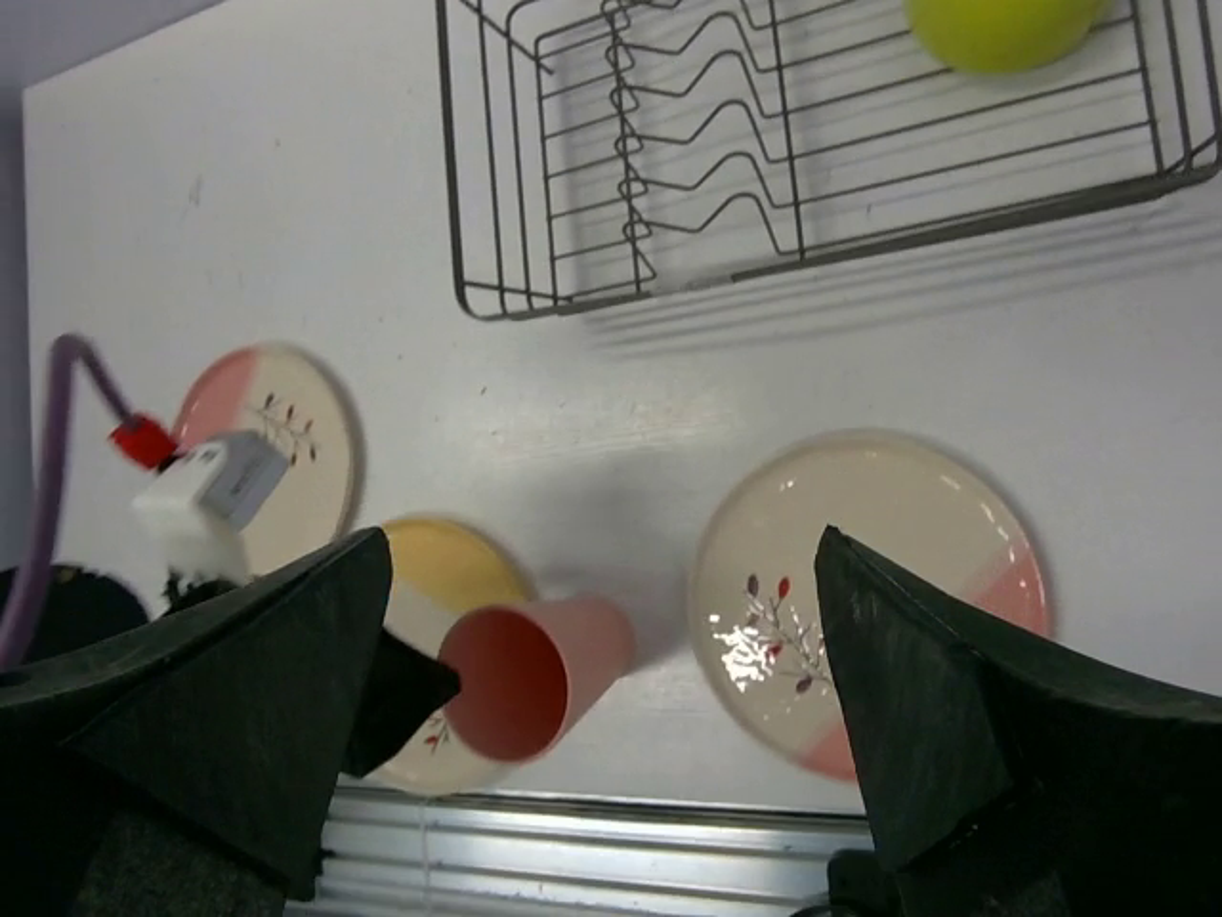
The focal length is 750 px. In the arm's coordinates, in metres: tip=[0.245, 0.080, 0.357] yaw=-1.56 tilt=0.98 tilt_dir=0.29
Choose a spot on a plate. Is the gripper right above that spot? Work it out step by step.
Plate: at (892, 491)
Where the gripper would land: (831, 509)
Error right in the image ≈ 0.036 m
Error up in the image ≈ 0.012 m
Image right, in the arm's axes = (cos(yaw), sin(yaw)) = (cos(-1.56), sin(-1.56)) = (0.011, -1.000)
Image up, in the arm's axes = (-sin(yaw), cos(yaw)) = (1.000, 0.011)
Move = error right * image right + error up * image up = 0.036 * (0.011, -1.000) + 0.012 * (1.000, 0.011) = (0.012, -0.036) m
Goal = tip + move = (0.245, 0.080) + (0.012, -0.036) = (0.257, 0.044) m
Distance to move = sqrt(0.012^2 + (-0.036)^2) = 0.038 m
Lined up (within 0.02 m)? 0.038 >= 0.02, so no
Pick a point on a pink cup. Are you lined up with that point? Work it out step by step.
Pink cup: at (537, 663)
Where the gripper would land: (831, 509)
Error right in the image ≈ -0.183 m
Error up in the image ≈ -0.102 m
Image right, in the arm's axes = (cos(yaw), sin(yaw)) = (cos(-1.56), sin(-1.56)) = (0.011, -1.000)
Image up, in the arm's axes = (-sin(yaw), cos(yaw)) = (1.000, 0.011)
Move = error right * image right + error up * image up = -0.183 * (0.011, -1.000) + (-0.102) * (1.000, 0.011) = (-0.104, 0.182) m
Goal = tip + move = (0.245, 0.080) + (-0.104, 0.182) = (0.141, 0.262) m
Distance to move = sqrt((-0.104)^2 + 0.182^2) = 0.210 m
Lined up (within 0.02 m)? 0.210 >= 0.02, so no
